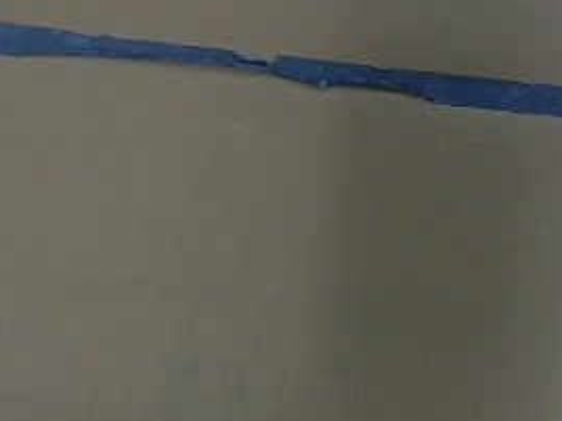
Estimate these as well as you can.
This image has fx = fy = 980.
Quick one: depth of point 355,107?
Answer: 299 mm.
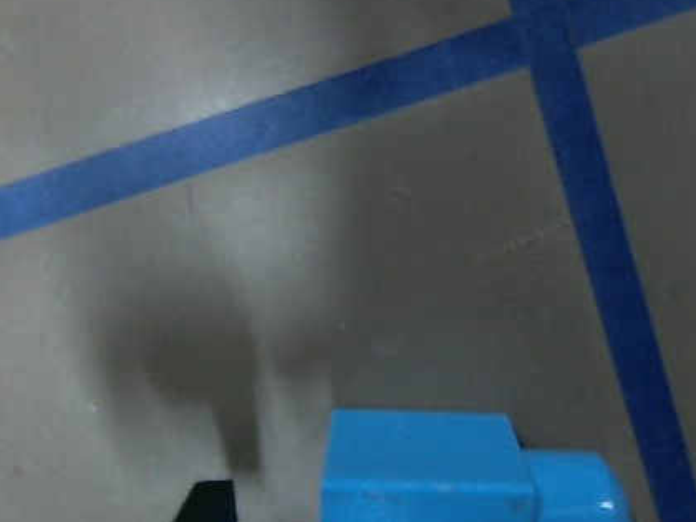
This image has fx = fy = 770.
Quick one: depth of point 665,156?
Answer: 151 mm.
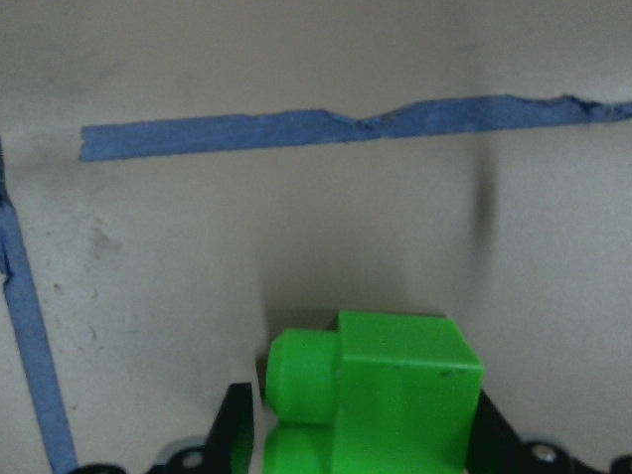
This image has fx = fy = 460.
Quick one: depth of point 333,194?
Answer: 143 mm.
